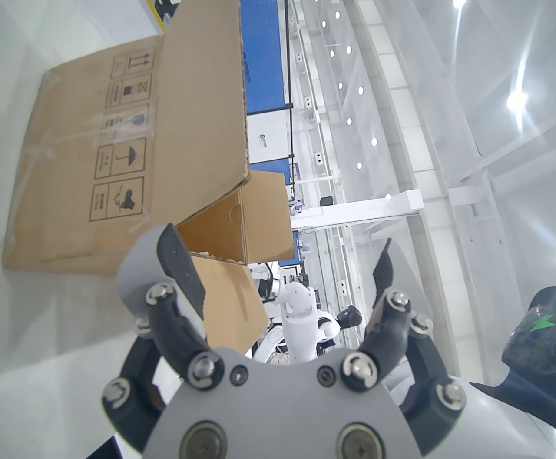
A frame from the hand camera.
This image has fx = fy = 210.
How far is point <457, 194> from where the picture was taken? No need to be exact. Spell it out.
Four hundred thirty-five centimetres.
How much is the distance from point <430, 57> to point <227, 154>? No need to be exact. Spell it out.
Six hundred twenty-eight centimetres.
Point <458, 184> and point <373, 191>: distance? No need to be exact. Spell it out.
One hundred ninety-five centimetres.
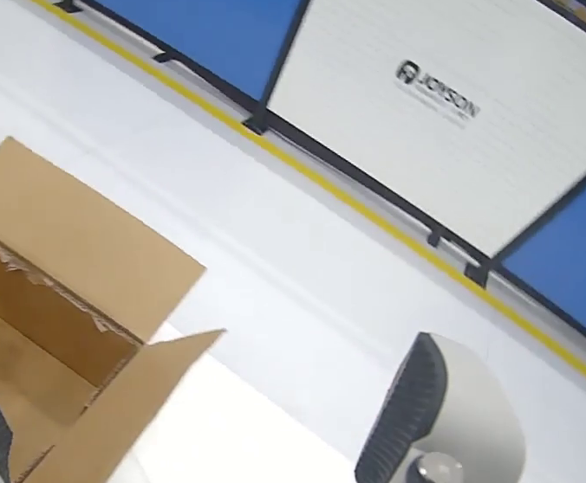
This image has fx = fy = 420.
How far is point <323, 220> from where the picture was taken? No need to be exact. Spell it out.
Two hundred seventeen centimetres.
How much is the distance from point <68, 85> to point <367, 95>? No need to be exact. Spell it out.
One hundred fifty-three centimetres.
Point <453, 10> and point <361, 91>: distance? No need to be exact. Spell it out.
Fifty centimetres.
